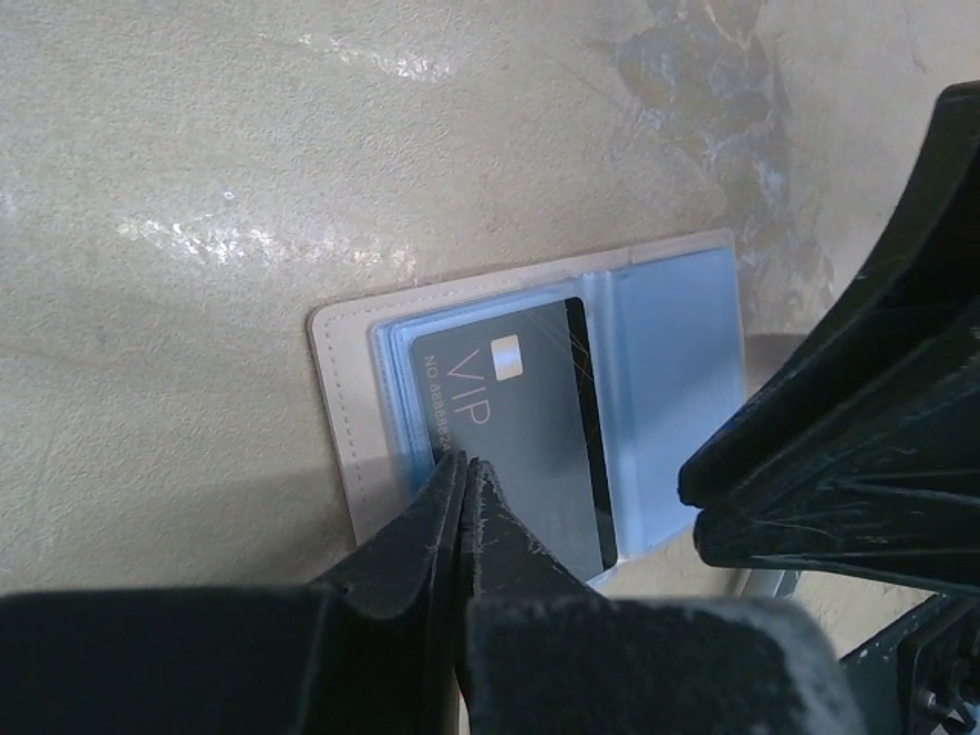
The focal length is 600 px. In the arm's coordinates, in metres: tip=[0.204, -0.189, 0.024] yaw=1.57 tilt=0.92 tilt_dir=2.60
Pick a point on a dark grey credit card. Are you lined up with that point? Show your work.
Dark grey credit card: pixel (506, 382)
Where the gripper would land if lowered straight down: (439, 460)
Offset right in the image ≈ 0.016 m
Offset up in the image ≈ 0.020 m
Image right, in the arm's axes = (cos(yaw), sin(yaw)) = (cos(1.57), sin(1.57)) = (0.001, 1.000)
Image up, in the arm's axes = (-sin(yaw), cos(yaw)) = (-1.000, 0.001)
Move = offset right × image right + offset up × image up = 0.016 × (0.001, 1.000) + 0.020 × (-1.000, 0.001) = (-0.020, 0.016) m
Goal = tip + move = (0.204, -0.189) + (-0.020, 0.016) = (0.184, -0.173) m
Length of the move = √((-0.020)² + 0.016²) = 0.026 m
Lined up (within 0.02 m)? 0.026 ≥ 0.02, so no
